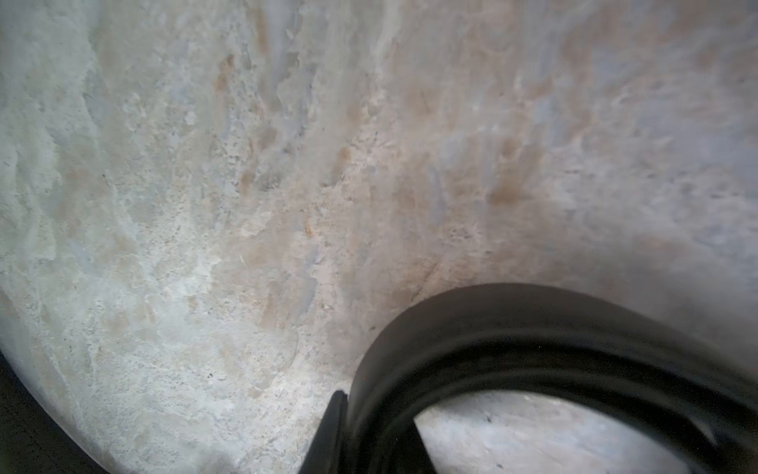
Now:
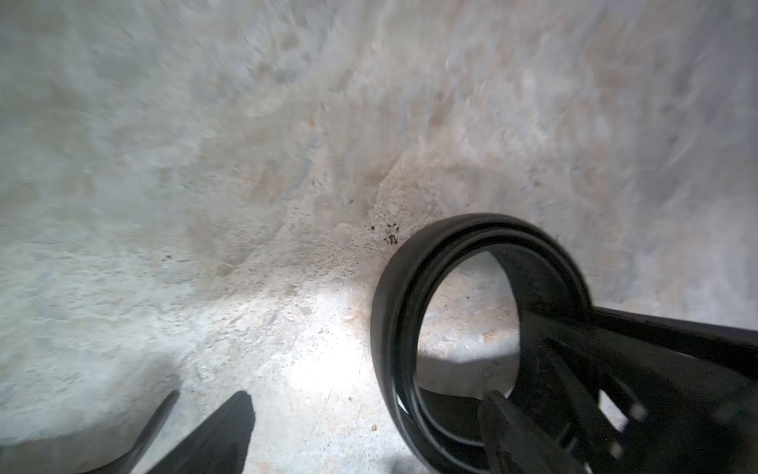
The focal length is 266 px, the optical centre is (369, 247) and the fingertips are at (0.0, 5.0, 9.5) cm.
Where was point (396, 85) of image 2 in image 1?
[419, 153]
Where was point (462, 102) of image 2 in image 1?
[561, 149]
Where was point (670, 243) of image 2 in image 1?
out of view
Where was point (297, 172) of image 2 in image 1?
[302, 294]
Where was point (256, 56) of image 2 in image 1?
[238, 166]
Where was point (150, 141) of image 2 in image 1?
[176, 273]
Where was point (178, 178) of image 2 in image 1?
[202, 305]
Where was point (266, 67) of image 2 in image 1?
[249, 176]
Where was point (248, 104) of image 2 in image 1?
[241, 223]
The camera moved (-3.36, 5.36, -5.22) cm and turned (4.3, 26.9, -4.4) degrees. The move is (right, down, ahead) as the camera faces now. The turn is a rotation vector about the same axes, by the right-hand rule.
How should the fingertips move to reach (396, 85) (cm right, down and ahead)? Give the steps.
In image 1: (419, 153)
Lens distortion: small
Corrected for the turn = (419, 153) rotated by (-4.3, -26.9, 4.4) degrees = (298, 173)
Shift in x = 298 - 396 = -98 px
Pixels from centre = 298 - 369 = -71 px
Depth = (focal length * move right - pixels from centre * move ahead) / shift = (266 * (-3.36) - (-71) * (-5.22)) / (-98) = (-893.76 - 370.62) / (-98) = -1264.38 / (-98) = 12.9 cm
Right of the camera ~ 1.3 cm
Down from the camera ~ -7.4 cm
Offset = (right, down, depth) - fingertips = (1.3, -7.4, 12.9) - (0.0, 5.0, 9.5) = (1.3, -12.4, 3.4) cm
Between the fingers? no
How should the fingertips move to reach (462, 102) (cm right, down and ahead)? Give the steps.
In image 1: (561, 149)
Lens distortion: small
Corrected for the turn = (561, 149) rotated by (-4.3, -26.9, 4.4) degrees = (413, 194)
Shift in y = 194 - 102 = 92 px
Pixels from centre = 194 - 247 = -53 px
Depth = (focal length * move down - pixels from centre * move ahead) / shift = (266 * 5.36 - (-53) * (-5.22)) / 92 = (1425.76 - 276.66) / 92 = 1149.1 / 92 = 12.5 cm
Right of the camera ~ 4.4 cm
Down from the camera ~ -6.4 cm
Offset = (right, down, depth) - fingertips = (4.4, -6.4, 12.5) - (0.0, 5.0, 9.5) = (4.4, -11.4, 3.0) cm
Between the fingers? no
